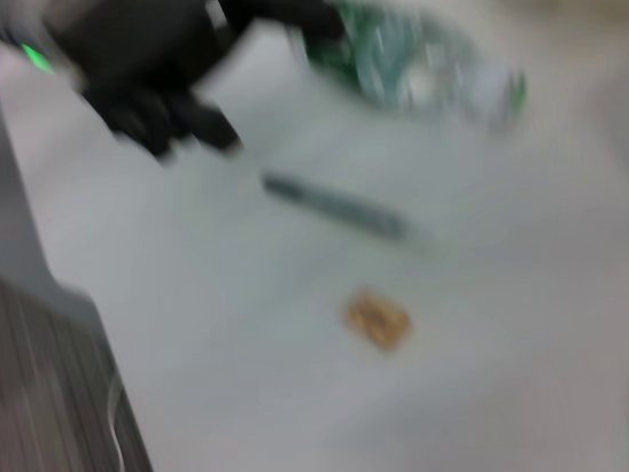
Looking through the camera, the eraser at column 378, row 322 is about 35cm away.
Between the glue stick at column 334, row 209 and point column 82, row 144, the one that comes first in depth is the glue stick at column 334, row 209.
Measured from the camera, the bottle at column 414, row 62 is 39cm away.
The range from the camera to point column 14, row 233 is 102cm.
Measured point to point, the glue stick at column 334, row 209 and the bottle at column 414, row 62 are 10cm apart.
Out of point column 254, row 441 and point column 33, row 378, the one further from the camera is point column 33, row 378.
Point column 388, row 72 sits 40cm from the camera.
